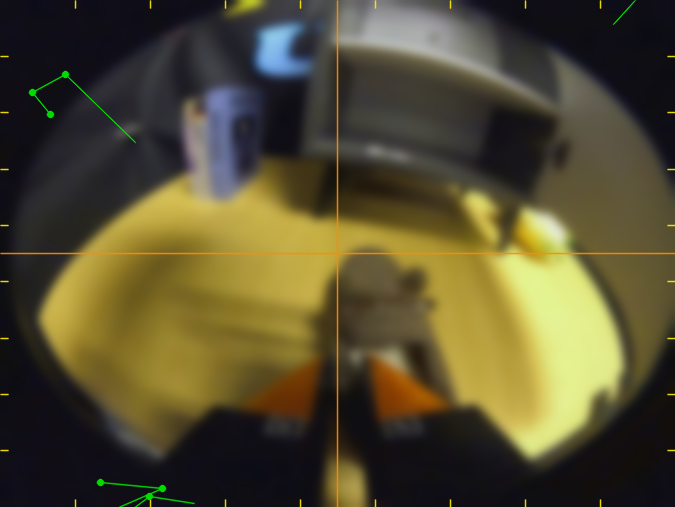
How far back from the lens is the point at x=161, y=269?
0.24 m from the camera.
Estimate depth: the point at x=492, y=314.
About 0.22 m from the camera.
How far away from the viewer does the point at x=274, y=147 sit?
Maybe 0.60 m.
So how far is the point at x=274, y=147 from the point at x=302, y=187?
roughly 0.28 m
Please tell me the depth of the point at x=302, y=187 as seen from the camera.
Maybe 0.45 m.
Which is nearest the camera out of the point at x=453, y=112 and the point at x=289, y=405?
The point at x=289, y=405 is closest.
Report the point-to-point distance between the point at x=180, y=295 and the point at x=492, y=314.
Approximately 0.37 m.
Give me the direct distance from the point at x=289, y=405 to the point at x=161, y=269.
They're about 0.26 m apart.
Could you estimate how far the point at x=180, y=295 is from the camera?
0.21 m.
